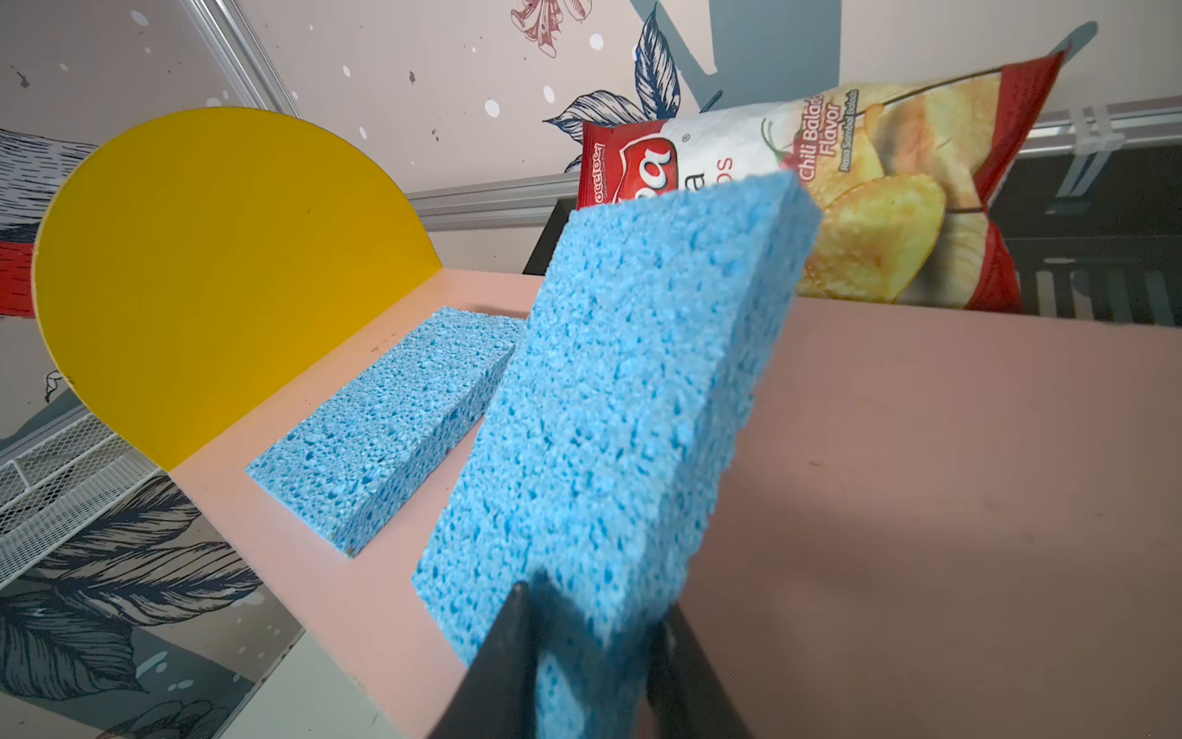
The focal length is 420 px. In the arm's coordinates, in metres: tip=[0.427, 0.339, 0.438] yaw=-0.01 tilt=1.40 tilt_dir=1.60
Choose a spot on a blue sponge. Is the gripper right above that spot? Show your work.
Blue sponge: at (354, 460)
Spot straight below the gripper: (584, 600)
Offset right in the image ≈ -0.097 m
Offset up in the image ≈ 0.067 m
Image right, in the arm's axes = (cos(yaw), sin(yaw)) = (cos(-0.01), sin(-0.01)) = (1.000, -0.010)
Image up, in the arm's axes = (-sin(yaw), cos(yaw)) = (0.010, 1.000)
Move = offset right · image right + offset up · image up = -0.097 · (1.000, -0.010) + 0.067 · (0.010, 1.000) = (-0.096, 0.068) m
Target = tip + move = (0.427, 0.339) + (-0.096, 0.068) = (0.331, 0.407) m
Distance to move = √((-0.096)² + 0.068²) = 0.118 m
Lined up (within 0.02 m)? 0.118 ≥ 0.02, so no
